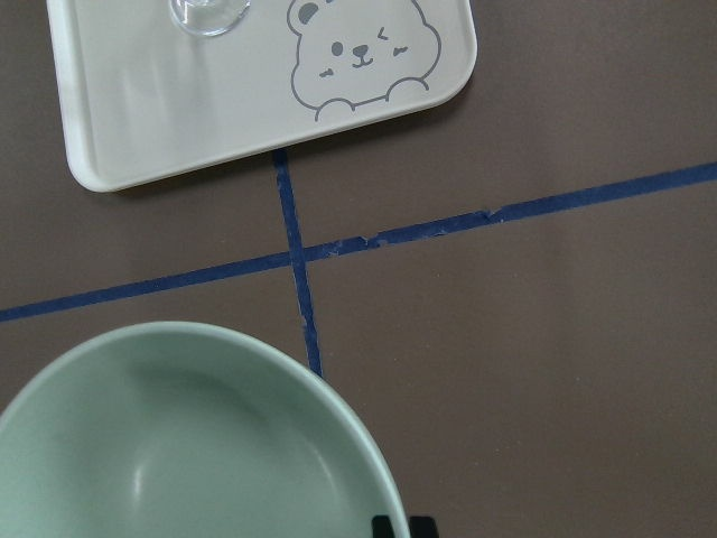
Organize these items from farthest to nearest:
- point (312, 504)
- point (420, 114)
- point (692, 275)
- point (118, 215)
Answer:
1. point (118, 215)
2. point (420, 114)
3. point (692, 275)
4. point (312, 504)

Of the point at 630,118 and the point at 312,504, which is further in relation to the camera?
the point at 630,118

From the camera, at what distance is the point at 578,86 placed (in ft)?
1.02

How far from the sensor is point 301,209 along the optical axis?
0.36m

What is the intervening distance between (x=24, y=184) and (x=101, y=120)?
0.299ft

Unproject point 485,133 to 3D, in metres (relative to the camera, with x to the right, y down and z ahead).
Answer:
(0.079, -0.084, 0.326)

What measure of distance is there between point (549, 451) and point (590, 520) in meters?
0.05

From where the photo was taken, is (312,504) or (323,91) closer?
(312,504)

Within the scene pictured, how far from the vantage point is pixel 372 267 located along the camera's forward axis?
1.132 ft

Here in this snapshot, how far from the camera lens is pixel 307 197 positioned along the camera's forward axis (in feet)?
1.17

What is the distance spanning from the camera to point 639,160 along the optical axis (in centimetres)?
30.2

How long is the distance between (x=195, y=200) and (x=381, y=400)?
0.20 m

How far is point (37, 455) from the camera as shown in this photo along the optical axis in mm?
180

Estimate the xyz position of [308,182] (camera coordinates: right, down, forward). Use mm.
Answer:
(-35, -59, 357)

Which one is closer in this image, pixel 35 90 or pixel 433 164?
pixel 433 164

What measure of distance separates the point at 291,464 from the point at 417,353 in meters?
0.16

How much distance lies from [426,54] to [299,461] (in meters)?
0.26

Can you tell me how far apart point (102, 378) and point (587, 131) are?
0.941 ft

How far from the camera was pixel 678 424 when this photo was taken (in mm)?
295

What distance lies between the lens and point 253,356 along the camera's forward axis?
0.18m

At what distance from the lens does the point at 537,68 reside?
0.32m

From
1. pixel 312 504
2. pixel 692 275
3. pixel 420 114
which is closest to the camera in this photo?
pixel 312 504

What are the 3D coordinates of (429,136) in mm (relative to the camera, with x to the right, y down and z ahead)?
(45, -85, 335)
